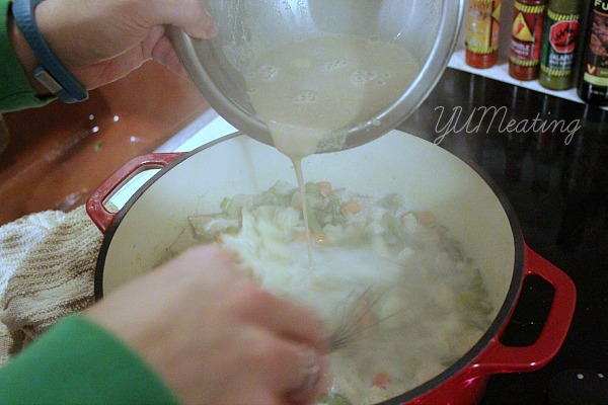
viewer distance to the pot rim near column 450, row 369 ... 60.0 centimeters
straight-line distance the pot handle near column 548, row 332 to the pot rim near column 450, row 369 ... 8.1 centimeters
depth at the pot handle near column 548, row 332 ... 63.6 centimeters
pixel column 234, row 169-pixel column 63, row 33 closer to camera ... pixel column 63, row 33
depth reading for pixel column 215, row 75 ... 72.1 centimeters
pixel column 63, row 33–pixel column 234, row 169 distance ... 20.4 centimeters
